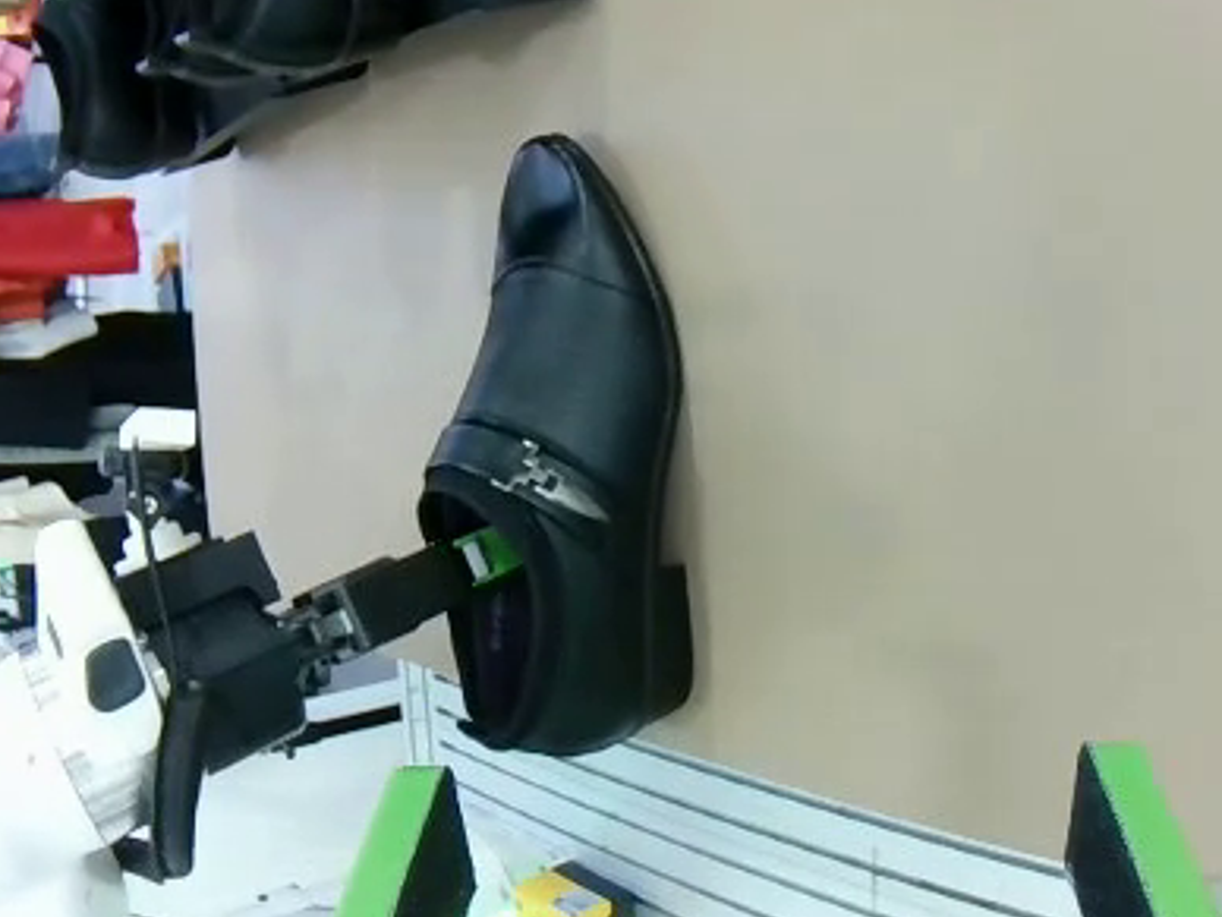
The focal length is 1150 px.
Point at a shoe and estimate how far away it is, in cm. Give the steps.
Pixel: (555, 445)
Endpoints: (539, 140), (562, 754)
Span in pixels = √((562 − 539)² + (754 − 140)²) = 614 px
True span ≈ 27.3 cm
Distance from the camera = focal length × true span ÷ span in pixels = 1150 × 27.3 ÷ 614 = 51.1 cm
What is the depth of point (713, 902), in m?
0.73
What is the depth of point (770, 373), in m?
0.46
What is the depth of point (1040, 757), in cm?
39.2
